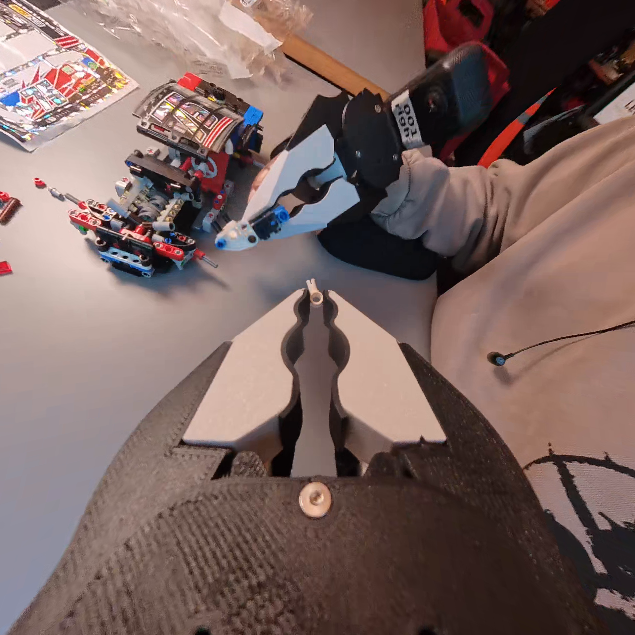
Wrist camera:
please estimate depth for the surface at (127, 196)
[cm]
roughly 22.3 centimeters

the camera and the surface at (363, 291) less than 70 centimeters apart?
yep

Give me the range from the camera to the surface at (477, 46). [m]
roughly 0.154 meters

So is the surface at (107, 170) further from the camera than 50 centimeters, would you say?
nope

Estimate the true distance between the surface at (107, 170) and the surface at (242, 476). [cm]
roughly 33.7 centimeters

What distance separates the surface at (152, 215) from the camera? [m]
roughly 0.226 meters

